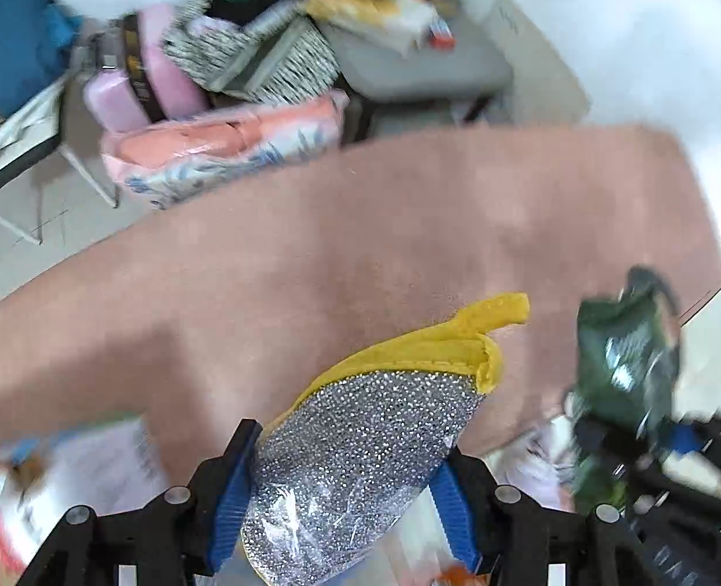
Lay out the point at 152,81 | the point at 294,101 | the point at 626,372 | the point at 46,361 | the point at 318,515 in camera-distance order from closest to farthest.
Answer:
the point at 318,515, the point at 626,372, the point at 46,361, the point at 152,81, the point at 294,101

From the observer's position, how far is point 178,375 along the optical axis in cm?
20.7

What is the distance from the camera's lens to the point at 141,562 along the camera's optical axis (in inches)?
1.65

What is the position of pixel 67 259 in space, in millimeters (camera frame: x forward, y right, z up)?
(205, -223, 33)

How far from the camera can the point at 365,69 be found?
2.014 feet

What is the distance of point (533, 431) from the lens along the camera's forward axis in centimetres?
24.0

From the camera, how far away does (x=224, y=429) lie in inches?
8.12

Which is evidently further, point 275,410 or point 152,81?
point 152,81

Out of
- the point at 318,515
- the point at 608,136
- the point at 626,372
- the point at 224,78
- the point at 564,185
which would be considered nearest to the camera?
the point at 318,515

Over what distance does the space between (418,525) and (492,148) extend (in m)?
0.31

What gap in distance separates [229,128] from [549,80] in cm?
69.2

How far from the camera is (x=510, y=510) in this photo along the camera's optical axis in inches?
2.53

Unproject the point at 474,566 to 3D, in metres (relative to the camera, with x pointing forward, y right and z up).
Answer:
(0.058, 0.026, -0.058)

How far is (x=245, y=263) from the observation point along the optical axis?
226 millimetres

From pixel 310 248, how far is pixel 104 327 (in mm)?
157

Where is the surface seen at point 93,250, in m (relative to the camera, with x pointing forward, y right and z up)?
(0.209, -0.196, 0.038)

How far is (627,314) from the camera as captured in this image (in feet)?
0.43

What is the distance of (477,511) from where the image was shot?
0.07 metres

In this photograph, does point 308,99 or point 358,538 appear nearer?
point 358,538

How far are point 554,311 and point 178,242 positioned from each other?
0.29m

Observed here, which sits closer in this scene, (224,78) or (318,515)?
(318,515)

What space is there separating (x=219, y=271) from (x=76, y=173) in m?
1.18

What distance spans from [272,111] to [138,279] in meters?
0.58
